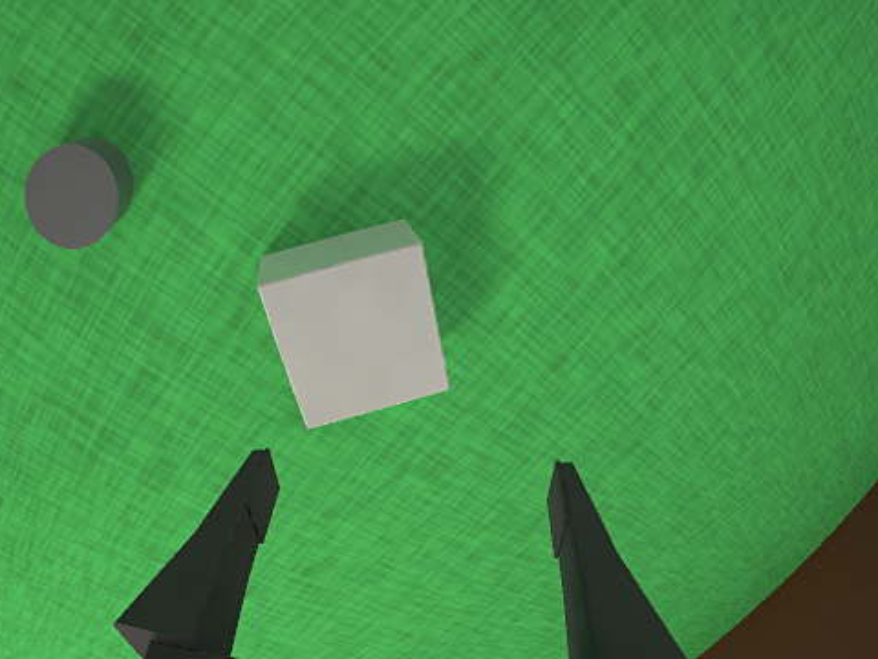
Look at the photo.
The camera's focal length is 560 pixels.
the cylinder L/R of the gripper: left
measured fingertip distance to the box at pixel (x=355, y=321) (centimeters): 8.7
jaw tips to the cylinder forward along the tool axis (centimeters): 7.2
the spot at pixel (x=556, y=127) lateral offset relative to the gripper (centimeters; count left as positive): -5.8
